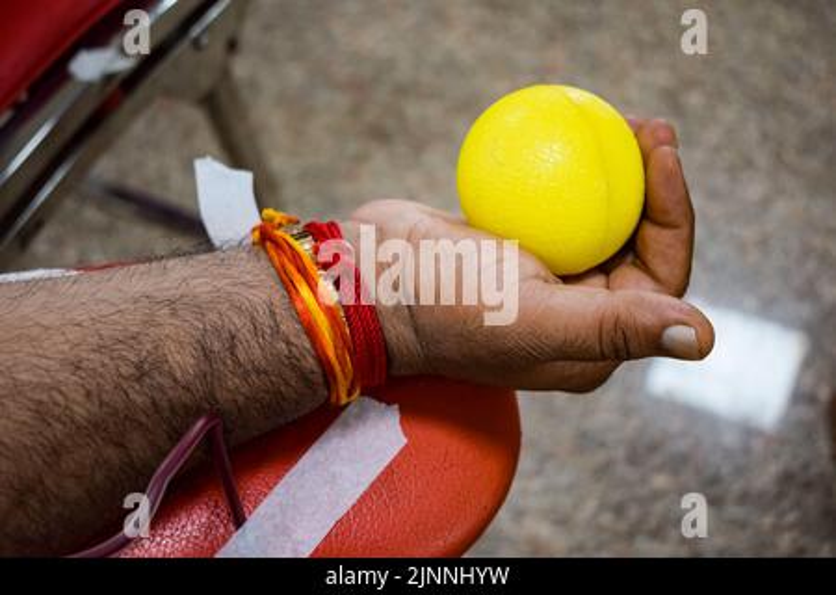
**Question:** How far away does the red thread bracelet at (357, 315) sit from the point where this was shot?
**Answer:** 42.1 cm.

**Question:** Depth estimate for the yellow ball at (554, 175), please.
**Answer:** 40.8 cm.

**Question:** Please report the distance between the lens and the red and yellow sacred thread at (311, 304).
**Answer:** 41.8 cm.

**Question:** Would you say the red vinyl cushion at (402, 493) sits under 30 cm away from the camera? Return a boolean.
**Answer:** False

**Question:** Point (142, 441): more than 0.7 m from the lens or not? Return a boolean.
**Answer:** False

